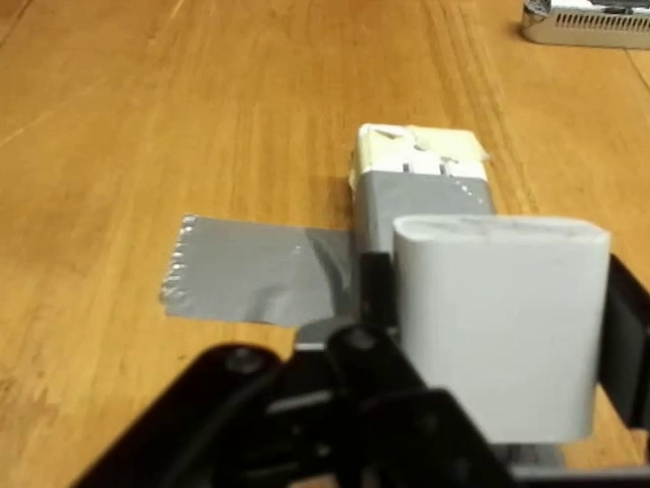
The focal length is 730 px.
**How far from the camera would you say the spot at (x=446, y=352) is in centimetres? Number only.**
14.3

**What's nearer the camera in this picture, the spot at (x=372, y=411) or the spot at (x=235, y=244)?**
spot at (x=372, y=411)

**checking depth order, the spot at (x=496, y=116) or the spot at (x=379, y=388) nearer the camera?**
spot at (x=379, y=388)

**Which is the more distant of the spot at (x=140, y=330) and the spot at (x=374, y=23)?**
spot at (x=374, y=23)

